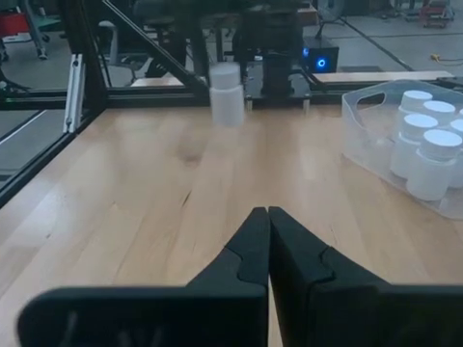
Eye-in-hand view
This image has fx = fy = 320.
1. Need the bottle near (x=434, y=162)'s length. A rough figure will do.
About 80 mm, I think.
